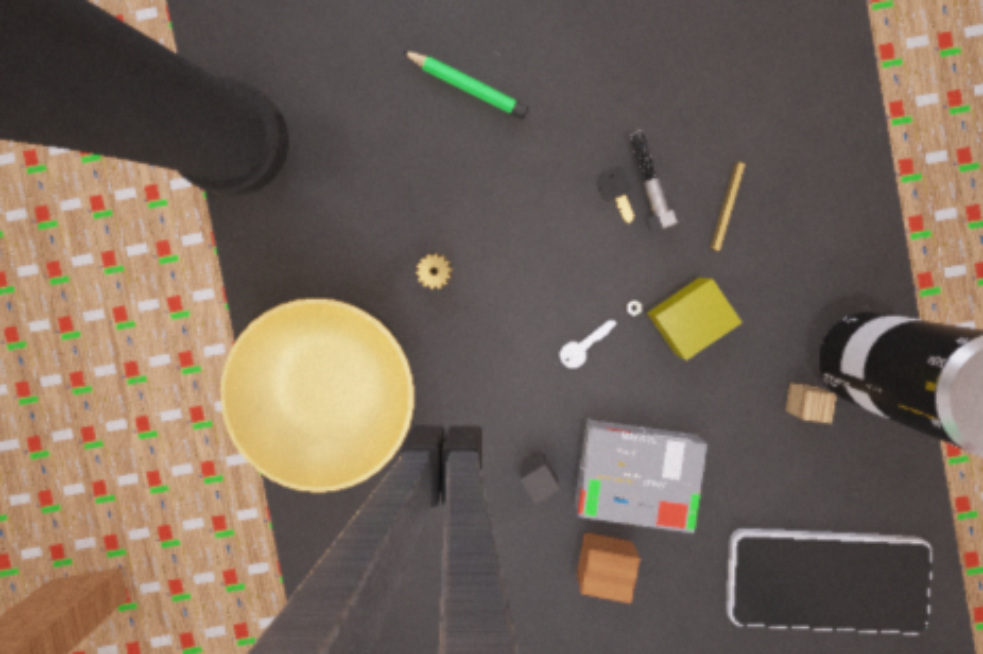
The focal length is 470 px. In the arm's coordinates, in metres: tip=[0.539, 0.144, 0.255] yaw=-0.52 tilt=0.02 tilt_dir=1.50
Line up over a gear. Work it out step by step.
Gear: at (429, 270)
Spot straight below the gripper: (481, 328)
Gap right in the image: about -0.041 m
Gap up in the image: about 0.047 m
Image right, in the arm's axes = (cos(yaw), sin(yaw)) = (cos(-0.52), sin(-0.52)) = (0.868, -0.497)
Image up, in the arm's axes = (-sin(yaw), cos(yaw)) = (0.497, 0.868)
Move = gap right * image right + gap up * image up = -0.041 * (0.868, -0.497) + 0.047 * (0.497, 0.868) = (-0.012, 0.061) m
New position = tip + move = (0.539, 0.144) + (-0.012, 0.061) = (0.527, 0.205) m
Length of the move = sqrt((-0.012)^2 + 0.061^2) = 0.062 m
Lined up already (within 0.02 m)? 0.062 >= 0.02, so no
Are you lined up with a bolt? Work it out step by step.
Bolt: at (652, 183)
Spot straight below the gripper: (481, 328)
Gap right in the image: about 0.132 m
Gap up in the image: about 0.116 m
Image right, in the arm's axes = (cos(yaw), sin(yaw)) = (cos(-0.52), sin(-0.52)) = (0.868, -0.497)
Image up, in the arm's axes = (-sin(yaw), cos(yaw)) = (0.497, 0.868)
Move = gap right * image right + gap up * image up = 0.132 * (0.868, -0.497) + 0.116 * (0.497, 0.868) = (0.172, 0.035) m
New position = tip + move = (0.539, 0.144) + (0.172, 0.035) = (0.711, 0.179) m
Length of the move = sqrt(0.172^2 + 0.035^2) = 0.176 m
Lined up (within 0.02 m)? 0.176 >= 0.02, so no
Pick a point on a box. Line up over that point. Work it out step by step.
Box: at (640, 476)
Spot straight below the gripper: (481, 328)
Gap right in the image: about 0.125 m
Gap up in the image: about -0.111 m
Image right, in the arm's axes = (cos(yaw), sin(yaw)) = (cos(-0.52), sin(-0.52)) = (0.868, -0.497)
Image up, in the arm's axes = (-sin(yaw), cos(yaw)) = (0.497, 0.868)
Move = gap right * image right + gap up * image up = 0.125 * (0.868, -0.497) + (-0.111) * (0.497, 0.868) = (0.053, -0.158) m
New position = tip + move = (0.539, 0.144) + (0.053, -0.158) = (0.592, -0.014) m
Length of the move = sqrt(0.053^2 + (-0.158)^2) = 0.167 m
Lined up already (within 0.02 m)? 0.167 >= 0.02, so no
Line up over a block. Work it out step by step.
Block: at (695, 317)
Spot straight below the gripper: (481, 328)
Gap right in the image: about 0.163 m
Gap up in the image: about 0.014 m
Image right, in the arm's axes = (cos(yaw), sin(yaw)) = (cos(-0.52), sin(-0.52)) = (0.868, -0.497)
Image up, in the arm's axes = (-sin(yaw), cos(yaw)) = (0.497, 0.868)
Move = gap right * image right + gap up * image up = 0.163 * (0.868, -0.497) + 0.014 * (0.497, 0.868) = (0.148, -0.069) m
New position = tip + move = (0.539, 0.144) + (0.148, -0.069) = (0.687, 0.075) m
Length of the move = sqrt(0.148^2 + (-0.069)^2) = 0.163 m
Lined up already (within 0.02 m)? 0.163 >= 0.02, so no
